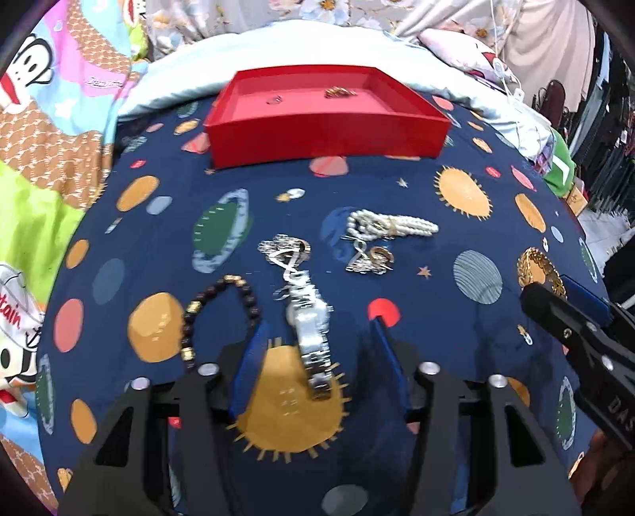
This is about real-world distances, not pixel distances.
How much is the distance from point (405, 329) to point (478, 167)?
Close to 9.2 in.
How much is the distance from point (185, 174) to point (168, 268)?
Close to 4.4 in.
How much is the distance from point (205, 96) to point (134, 210)?
Close to 11.4 in.
which one closer to camera, point (168, 268) or point (185, 174)?
Point (168, 268) is closer to the camera.
What distance separates point (478, 167) from the camera?
About 9.4 in.
What's the z-distance of point (205, 96) from the camera?
That's 13.2 in.
